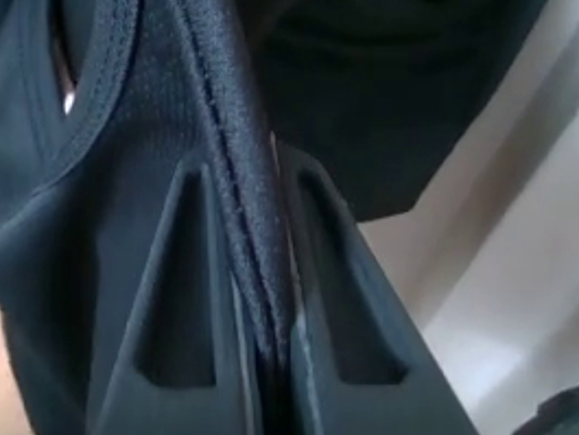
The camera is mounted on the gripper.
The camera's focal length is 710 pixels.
Looking at the point at column 532, row 5 and the point at column 551, row 291, the camera sits closer to the point at column 532, row 5.
Of the pair the point at column 481, row 36 and the point at column 466, row 259, the one farther out is the point at column 466, row 259.
The point at column 499, row 145 is at a depth of 737 mm.
The point at column 466, row 259 and the point at column 573, row 418 sit about 340 mm from each other.
